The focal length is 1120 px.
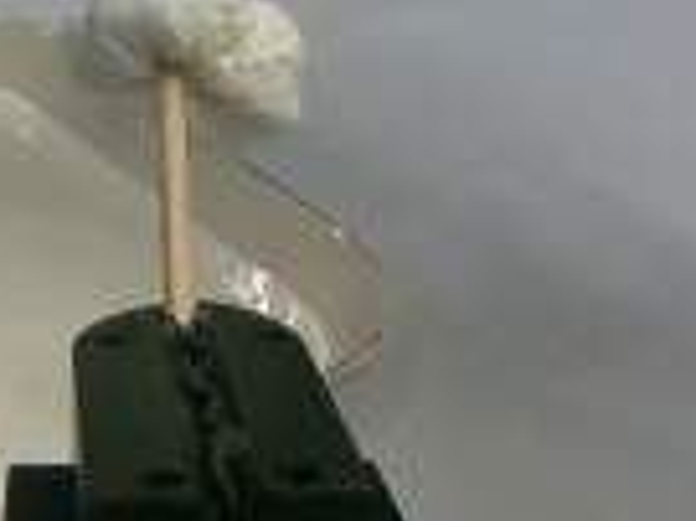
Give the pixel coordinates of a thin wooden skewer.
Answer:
(167,188)

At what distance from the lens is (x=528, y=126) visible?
0.39 meters

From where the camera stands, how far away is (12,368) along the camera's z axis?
0.22 metres

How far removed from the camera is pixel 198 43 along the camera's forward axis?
0.15m

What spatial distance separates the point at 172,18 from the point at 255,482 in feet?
0.28

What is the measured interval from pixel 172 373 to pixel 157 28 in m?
0.07

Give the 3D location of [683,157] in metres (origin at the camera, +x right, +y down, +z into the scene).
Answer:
(0.104, -0.032, 0.403)

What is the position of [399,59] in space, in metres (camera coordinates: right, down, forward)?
(0.015, -0.067, 0.398)

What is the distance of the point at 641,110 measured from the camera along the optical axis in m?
0.42

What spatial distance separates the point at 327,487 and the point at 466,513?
16.3 cm

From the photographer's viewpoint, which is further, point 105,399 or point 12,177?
point 12,177

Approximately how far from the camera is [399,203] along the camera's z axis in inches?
12.77

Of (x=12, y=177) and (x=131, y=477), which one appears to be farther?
(x=12, y=177)

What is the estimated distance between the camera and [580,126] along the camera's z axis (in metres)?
0.40

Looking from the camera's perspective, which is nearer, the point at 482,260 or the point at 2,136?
the point at 2,136

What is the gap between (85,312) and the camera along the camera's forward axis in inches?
9.53

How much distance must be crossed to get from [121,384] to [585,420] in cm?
19.8

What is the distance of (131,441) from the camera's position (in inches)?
3.29
